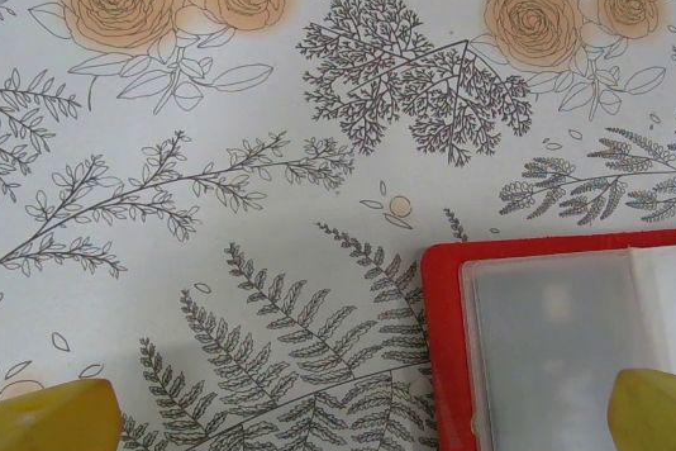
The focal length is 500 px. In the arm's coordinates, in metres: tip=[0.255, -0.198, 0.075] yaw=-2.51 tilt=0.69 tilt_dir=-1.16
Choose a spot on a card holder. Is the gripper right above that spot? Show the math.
Card holder: pixel (443, 394)
Where the gripper would land: (327, 371)
Offset right in the picture ≈ 0.034 m
Offset up in the picture ≈ -0.008 m
Picture right, in the arm's axes = (cos(yaw), sin(yaw)) = (cos(-2.51), sin(-2.51)) = (-0.807, -0.590)
Picture up, in the arm's axes = (-sin(yaw), cos(yaw)) = (0.590, -0.807)
Move = offset right * picture right + offset up * picture up = 0.034 * (-0.807, -0.590) + (-0.008) * (0.590, -0.807) = (-0.032, -0.014) m
Goal = tip + move = (0.255, -0.198) + (-0.032, -0.014) = (0.223, -0.212) m
Distance to move = sqrt((-0.032)^2 + (-0.014)^2) = 0.035 m
Lined up (within 0.02 m)? 0.035 >= 0.02, so no
